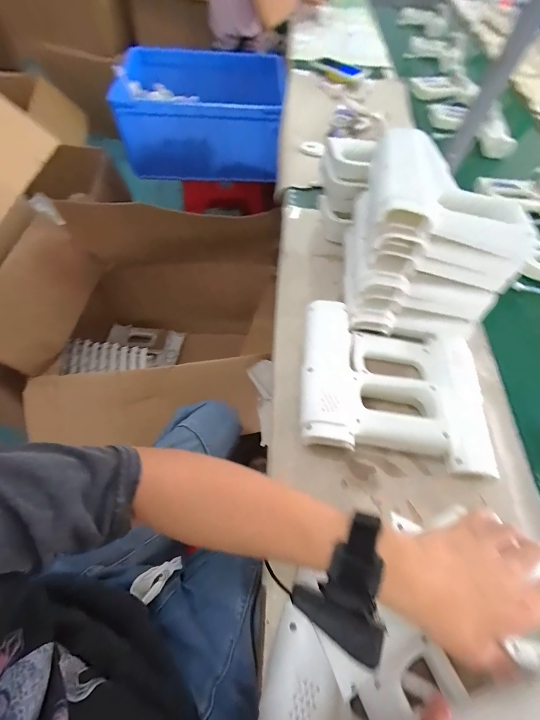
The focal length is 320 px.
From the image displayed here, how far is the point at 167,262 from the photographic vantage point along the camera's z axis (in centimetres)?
114.7

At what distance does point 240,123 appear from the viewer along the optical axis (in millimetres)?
1024

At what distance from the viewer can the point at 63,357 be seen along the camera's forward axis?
3.110ft

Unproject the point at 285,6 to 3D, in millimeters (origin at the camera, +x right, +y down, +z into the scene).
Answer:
(60, -1333, 1225)

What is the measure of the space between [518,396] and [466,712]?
56.1cm

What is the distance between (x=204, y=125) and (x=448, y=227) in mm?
962

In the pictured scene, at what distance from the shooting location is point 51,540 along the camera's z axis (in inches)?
8.92

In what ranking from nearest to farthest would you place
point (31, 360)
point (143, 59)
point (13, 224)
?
point (13, 224) < point (31, 360) < point (143, 59)

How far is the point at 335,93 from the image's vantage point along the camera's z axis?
897mm

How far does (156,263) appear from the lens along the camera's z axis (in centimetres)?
113.9

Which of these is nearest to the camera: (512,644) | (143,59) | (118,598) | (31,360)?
(512,644)

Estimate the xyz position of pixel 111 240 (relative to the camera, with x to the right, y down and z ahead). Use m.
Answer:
(-0.485, -0.367, 0.992)

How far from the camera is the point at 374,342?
488 millimetres

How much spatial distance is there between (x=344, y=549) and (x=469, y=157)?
1023mm

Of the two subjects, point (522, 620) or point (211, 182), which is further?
point (211, 182)

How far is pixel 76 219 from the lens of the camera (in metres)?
0.888

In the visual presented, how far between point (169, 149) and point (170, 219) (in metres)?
0.308

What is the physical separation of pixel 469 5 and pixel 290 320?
2156mm

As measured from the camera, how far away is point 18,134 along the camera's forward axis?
2.239 ft

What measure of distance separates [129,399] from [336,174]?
0.694 metres

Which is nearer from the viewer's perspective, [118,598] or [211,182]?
[118,598]

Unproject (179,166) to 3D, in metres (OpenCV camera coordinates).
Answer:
(-0.313, -0.673, 1.127)

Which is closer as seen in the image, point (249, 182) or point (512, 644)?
point (512, 644)
